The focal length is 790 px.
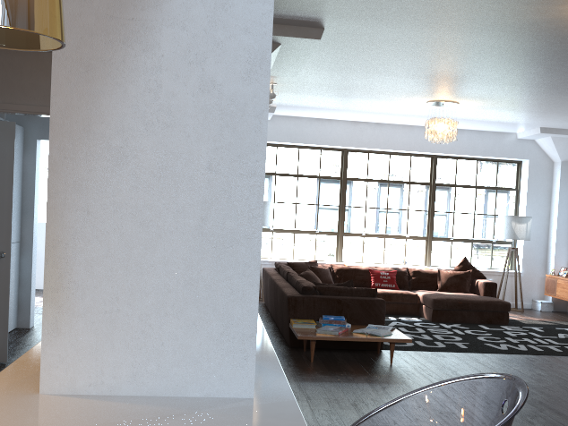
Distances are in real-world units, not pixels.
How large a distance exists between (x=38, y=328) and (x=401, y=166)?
7.03m

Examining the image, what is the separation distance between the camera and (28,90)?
6081 millimetres

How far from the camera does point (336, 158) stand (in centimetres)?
1351

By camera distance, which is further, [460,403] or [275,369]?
[275,369]

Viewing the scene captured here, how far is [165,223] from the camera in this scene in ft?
7.49

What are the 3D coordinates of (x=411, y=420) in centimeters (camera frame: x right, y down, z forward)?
(36, 58, 218)

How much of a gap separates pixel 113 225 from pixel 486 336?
26.8ft

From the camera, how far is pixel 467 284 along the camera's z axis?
11980mm

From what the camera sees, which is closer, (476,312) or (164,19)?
(164,19)

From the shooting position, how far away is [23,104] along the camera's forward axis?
6076 millimetres

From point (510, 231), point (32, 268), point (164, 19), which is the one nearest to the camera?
point (164, 19)

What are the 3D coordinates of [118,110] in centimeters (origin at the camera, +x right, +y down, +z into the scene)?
(-46, -28, 227)

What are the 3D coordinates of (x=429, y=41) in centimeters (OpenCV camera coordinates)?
(129, -151, 703)

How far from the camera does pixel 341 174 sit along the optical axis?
13503 millimetres

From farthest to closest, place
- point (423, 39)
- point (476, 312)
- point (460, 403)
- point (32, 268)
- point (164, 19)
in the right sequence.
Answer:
point (476, 312) → point (32, 268) → point (423, 39) → point (164, 19) → point (460, 403)

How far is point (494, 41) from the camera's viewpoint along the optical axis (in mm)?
6854

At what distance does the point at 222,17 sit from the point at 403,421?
125 centimetres

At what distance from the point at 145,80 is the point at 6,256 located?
5012mm

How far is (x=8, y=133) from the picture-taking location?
6.84m

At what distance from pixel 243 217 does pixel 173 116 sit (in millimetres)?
345

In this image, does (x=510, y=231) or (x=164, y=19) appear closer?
(x=164, y=19)

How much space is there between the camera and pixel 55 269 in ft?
7.41

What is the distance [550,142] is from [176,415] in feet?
39.2
